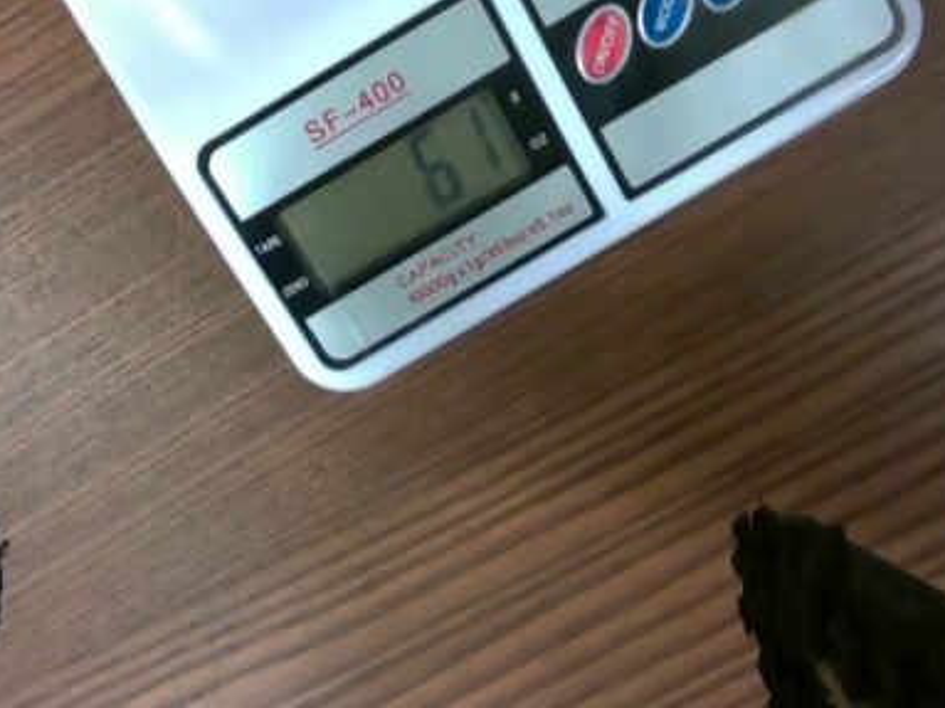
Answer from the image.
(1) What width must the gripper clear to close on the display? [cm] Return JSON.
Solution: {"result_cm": 2.1}
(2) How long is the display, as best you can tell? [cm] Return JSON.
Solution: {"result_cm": 5.0}
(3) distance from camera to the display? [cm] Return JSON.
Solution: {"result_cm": 16.5}
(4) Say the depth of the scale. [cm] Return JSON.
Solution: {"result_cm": 16.2}
